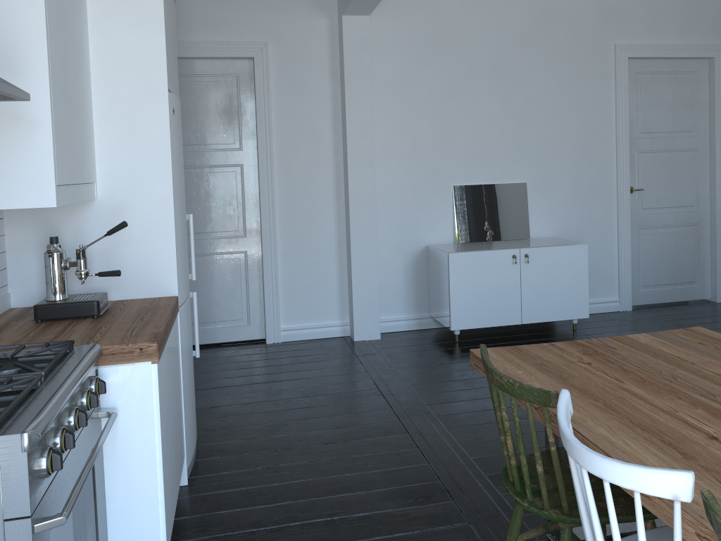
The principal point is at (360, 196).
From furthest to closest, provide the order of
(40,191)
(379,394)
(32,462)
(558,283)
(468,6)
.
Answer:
(468,6) > (558,283) > (379,394) > (40,191) > (32,462)

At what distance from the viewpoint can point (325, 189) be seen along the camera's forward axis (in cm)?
520

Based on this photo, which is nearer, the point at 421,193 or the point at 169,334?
the point at 169,334

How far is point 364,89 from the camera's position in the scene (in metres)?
5.03

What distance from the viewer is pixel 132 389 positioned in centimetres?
203

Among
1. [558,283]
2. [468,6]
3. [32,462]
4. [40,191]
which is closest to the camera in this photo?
[32,462]

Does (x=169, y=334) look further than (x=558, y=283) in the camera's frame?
No

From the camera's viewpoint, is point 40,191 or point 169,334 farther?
point 169,334

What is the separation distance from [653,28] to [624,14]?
0.32 metres

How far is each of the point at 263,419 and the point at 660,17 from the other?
498 cm

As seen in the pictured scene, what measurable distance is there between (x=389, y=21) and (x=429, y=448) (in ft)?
11.4

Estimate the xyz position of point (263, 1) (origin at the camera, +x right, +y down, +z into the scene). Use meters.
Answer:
(-0.79, -1.59, 5.04)

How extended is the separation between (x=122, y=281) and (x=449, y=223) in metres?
3.25

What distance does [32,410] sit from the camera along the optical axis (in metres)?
1.44

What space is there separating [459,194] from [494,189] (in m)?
0.33

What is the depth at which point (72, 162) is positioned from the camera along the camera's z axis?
232cm

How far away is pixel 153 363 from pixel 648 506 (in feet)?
4.86

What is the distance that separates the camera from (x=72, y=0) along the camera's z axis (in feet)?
7.97

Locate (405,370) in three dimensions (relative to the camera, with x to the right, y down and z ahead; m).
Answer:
(0.32, 1.22, 4.34)

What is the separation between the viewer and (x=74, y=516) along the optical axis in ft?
5.47

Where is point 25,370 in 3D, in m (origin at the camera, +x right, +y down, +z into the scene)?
(-0.92, 0.48, 1.70)

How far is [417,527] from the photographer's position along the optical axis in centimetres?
244

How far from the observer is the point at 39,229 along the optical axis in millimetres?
2679
